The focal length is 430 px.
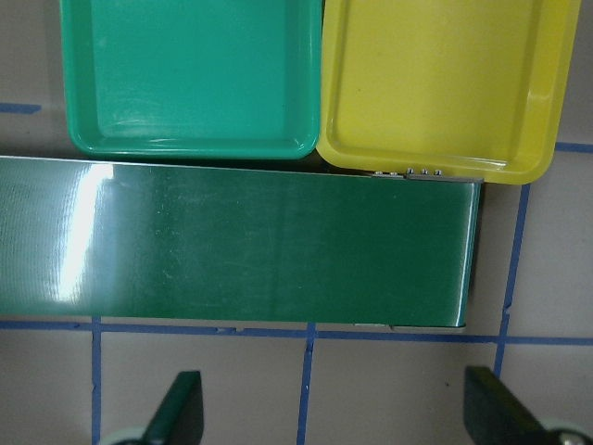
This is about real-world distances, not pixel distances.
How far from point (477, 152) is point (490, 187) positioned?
0.045 m

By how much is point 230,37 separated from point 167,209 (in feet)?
0.633

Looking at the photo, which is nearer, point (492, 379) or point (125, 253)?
point (492, 379)

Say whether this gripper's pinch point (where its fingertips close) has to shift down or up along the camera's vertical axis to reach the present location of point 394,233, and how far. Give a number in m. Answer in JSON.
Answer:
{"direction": "up", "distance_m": 0.049}

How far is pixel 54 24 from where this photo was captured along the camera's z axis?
43.7cm

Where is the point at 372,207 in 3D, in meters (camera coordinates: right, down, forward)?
(0.073, -0.016, 0.420)

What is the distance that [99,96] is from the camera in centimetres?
44.9

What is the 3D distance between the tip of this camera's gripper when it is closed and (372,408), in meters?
0.423

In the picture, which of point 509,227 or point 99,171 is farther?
point 509,227

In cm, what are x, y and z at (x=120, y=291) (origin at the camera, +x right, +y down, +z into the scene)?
(-17.1, 6.5, 41.6)

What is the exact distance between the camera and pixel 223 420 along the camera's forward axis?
0.526 metres

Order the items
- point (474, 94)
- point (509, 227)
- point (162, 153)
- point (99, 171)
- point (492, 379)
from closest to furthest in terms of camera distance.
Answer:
point (492, 379) < point (99, 171) < point (162, 153) < point (474, 94) < point (509, 227)

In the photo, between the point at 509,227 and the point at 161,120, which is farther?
the point at 509,227

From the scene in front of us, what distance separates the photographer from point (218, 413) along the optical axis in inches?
20.62

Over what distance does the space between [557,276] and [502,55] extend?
27.3cm

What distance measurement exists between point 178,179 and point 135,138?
0.097 metres

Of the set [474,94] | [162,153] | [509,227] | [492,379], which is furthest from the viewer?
[509,227]

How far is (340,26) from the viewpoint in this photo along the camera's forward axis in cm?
44.1

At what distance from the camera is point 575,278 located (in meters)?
0.530

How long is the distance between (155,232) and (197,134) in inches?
4.71

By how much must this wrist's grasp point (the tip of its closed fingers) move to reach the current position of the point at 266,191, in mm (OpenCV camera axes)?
(-42, -89, 249)

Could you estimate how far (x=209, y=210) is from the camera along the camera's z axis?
1.343ft

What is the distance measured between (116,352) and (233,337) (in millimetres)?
137

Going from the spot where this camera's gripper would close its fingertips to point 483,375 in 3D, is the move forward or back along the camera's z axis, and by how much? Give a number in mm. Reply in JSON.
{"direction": "back", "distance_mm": 26}

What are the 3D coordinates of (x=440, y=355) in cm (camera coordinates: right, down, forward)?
(17.7, 16.3, 53.3)

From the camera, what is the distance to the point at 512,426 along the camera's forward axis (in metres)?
0.112

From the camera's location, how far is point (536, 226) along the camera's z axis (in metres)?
0.514
